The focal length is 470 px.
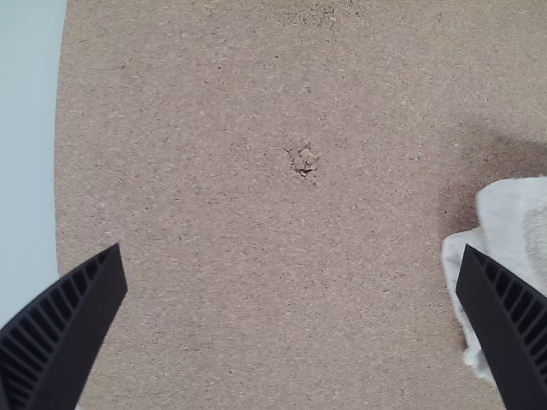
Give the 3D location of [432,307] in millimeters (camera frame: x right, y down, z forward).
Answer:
(68, 46, 220)

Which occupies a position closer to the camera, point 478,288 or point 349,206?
point 478,288

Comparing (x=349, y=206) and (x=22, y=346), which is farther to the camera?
(x=349, y=206)

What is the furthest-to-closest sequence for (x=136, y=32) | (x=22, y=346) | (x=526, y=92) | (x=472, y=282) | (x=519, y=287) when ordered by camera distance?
1. (x=526, y=92)
2. (x=136, y=32)
3. (x=472, y=282)
4. (x=519, y=287)
5. (x=22, y=346)

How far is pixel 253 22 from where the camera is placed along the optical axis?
20.2 centimetres

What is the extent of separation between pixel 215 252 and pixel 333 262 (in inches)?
2.10

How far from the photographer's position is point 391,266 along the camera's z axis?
0.217 m

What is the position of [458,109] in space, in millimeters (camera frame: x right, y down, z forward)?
(80, -51, 215)

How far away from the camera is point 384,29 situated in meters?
0.208

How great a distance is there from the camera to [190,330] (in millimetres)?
209

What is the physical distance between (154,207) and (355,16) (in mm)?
130

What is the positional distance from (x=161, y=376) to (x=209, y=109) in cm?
12.8

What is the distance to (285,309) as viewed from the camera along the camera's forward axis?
8.39 inches

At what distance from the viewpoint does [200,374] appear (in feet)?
0.693

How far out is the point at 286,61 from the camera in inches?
8.08

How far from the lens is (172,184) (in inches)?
8.05

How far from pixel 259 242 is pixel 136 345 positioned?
79 mm

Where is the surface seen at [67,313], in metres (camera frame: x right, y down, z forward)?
(-0.052, 0.023, 0.094)

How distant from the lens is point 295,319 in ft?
0.702

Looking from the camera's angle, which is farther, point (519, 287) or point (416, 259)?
point (416, 259)

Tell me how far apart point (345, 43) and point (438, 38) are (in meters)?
0.049

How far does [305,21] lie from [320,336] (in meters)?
0.148

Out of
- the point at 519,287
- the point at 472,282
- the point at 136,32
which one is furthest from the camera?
the point at 136,32
